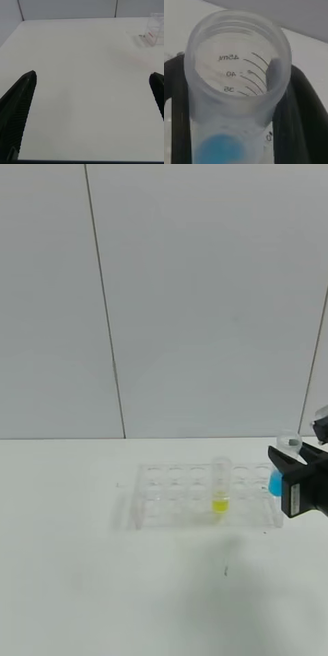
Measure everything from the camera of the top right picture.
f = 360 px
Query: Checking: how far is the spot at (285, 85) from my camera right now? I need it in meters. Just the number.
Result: 0.108
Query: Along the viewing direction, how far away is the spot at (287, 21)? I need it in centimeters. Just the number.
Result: 43.9
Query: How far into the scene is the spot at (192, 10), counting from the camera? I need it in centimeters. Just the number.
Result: 44.2
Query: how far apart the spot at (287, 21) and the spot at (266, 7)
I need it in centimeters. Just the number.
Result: 3.0
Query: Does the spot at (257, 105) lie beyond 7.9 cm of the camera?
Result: Yep.
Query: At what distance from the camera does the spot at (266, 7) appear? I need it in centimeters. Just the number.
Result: 43.4
